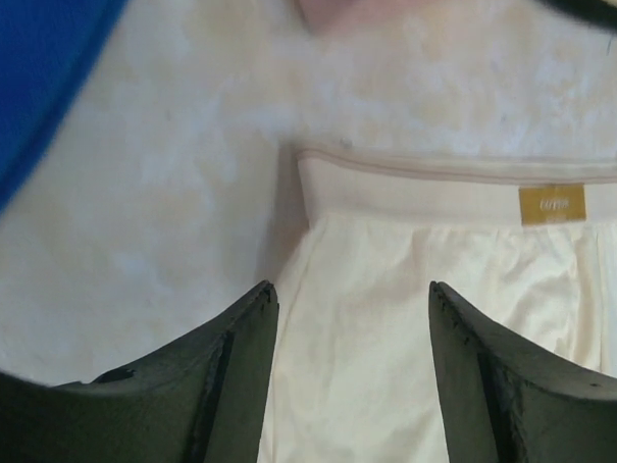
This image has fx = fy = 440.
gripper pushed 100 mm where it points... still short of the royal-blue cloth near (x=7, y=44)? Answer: no
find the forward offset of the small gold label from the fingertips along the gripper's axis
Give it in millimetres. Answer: about 112 mm
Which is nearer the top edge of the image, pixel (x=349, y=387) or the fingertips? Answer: the fingertips
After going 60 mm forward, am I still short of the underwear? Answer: yes
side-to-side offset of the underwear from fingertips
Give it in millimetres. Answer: right: 137 mm
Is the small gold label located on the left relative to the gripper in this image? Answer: no
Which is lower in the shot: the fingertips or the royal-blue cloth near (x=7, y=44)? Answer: the fingertips
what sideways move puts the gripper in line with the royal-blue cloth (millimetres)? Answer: left: 118 mm
